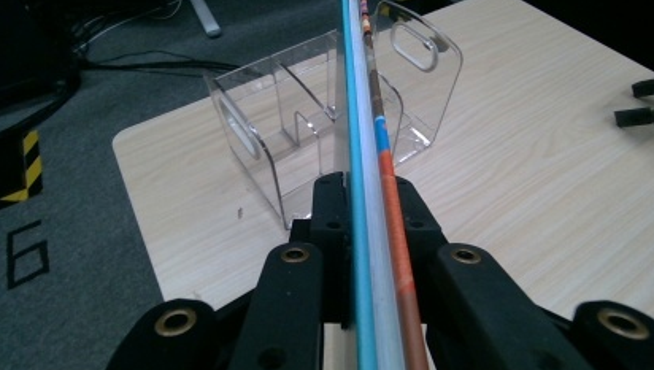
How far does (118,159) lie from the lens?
0.479 metres

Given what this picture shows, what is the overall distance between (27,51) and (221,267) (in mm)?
1583

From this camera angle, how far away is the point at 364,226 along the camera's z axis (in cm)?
7.5

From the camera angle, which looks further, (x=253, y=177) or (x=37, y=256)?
(x=37, y=256)

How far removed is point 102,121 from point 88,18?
849 millimetres

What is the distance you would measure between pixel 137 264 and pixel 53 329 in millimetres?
260

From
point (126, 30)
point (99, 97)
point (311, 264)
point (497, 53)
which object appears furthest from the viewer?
point (126, 30)

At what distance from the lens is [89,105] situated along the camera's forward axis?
1.471 meters

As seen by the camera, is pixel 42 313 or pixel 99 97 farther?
pixel 99 97

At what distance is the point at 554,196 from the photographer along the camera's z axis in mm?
430

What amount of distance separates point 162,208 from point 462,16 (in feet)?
2.084

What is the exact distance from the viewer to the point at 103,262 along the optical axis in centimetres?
107.2

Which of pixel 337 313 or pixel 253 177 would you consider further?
pixel 253 177

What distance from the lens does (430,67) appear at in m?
0.411

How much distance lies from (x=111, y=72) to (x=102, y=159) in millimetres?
535

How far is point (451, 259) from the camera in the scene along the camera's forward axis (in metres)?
0.071

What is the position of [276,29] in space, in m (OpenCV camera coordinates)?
(-0.257, -0.799, 1.765)

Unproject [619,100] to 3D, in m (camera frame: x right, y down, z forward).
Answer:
(0.455, -0.131, 0.527)

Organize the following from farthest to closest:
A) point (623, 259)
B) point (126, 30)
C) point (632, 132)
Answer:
point (126, 30) → point (632, 132) → point (623, 259)

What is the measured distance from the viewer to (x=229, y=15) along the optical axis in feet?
6.062

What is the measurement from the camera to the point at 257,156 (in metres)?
0.327

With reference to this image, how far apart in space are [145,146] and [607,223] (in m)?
0.610

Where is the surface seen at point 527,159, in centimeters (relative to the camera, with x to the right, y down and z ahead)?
(27.3, -3.5, 46.3)
